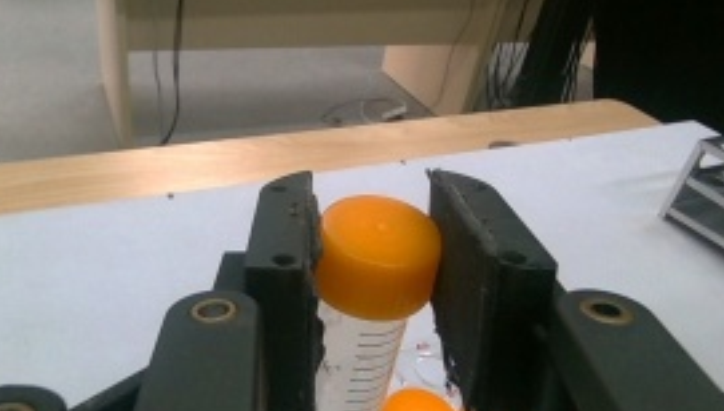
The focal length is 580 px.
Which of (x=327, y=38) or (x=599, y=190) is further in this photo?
(x=327, y=38)

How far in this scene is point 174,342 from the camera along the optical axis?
0.064 meters

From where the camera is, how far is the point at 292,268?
7.8 cm

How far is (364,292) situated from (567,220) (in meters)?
0.406

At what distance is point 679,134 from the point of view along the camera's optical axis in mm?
648

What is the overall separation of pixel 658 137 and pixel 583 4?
1.030 meters

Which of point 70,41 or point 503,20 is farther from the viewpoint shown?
point 70,41

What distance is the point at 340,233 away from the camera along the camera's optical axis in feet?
0.333

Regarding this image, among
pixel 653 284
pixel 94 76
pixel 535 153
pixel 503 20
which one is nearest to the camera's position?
pixel 653 284

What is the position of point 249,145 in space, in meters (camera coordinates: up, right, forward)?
(0.055, -0.103, 0.523)

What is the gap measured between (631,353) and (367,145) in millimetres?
500

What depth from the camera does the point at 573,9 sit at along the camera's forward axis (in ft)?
4.985

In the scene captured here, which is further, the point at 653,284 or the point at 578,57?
the point at 578,57

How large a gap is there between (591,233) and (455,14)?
1.440 meters

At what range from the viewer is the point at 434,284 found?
4.10 inches

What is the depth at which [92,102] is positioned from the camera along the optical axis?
6.205 feet

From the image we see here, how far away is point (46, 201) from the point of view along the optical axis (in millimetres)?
409

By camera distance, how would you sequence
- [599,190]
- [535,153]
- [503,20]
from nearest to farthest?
[599,190]
[535,153]
[503,20]

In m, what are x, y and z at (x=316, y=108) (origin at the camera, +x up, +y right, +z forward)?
(0.349, -0.167, 2.080)

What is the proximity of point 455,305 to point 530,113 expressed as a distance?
632mm

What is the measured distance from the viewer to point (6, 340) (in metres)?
0.283

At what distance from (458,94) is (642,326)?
1.986 meters

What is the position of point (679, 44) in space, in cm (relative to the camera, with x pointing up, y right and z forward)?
(35.8, 69.9, 134.8)
